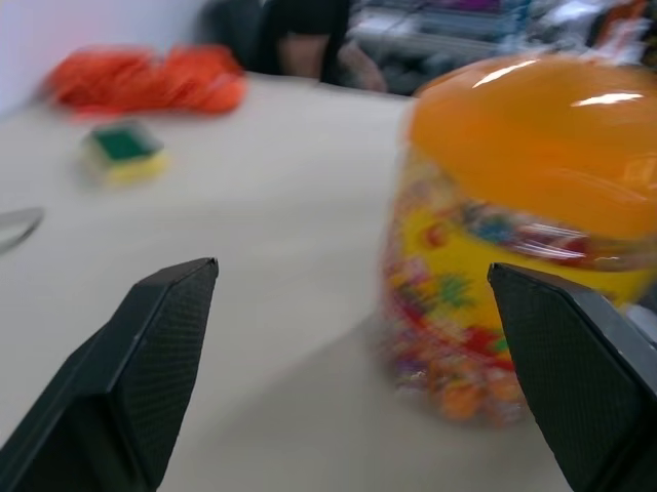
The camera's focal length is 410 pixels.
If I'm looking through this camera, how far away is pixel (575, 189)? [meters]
approx. 0.125 m
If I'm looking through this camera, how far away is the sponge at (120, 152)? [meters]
approx. 0.425 m
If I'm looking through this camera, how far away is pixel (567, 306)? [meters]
approx. 0.071 m
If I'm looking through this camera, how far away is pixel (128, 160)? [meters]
approx. 0.412 m
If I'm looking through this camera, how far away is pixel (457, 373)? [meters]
approx. 0.195 m
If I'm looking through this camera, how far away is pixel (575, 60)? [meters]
approx. 0.170 m
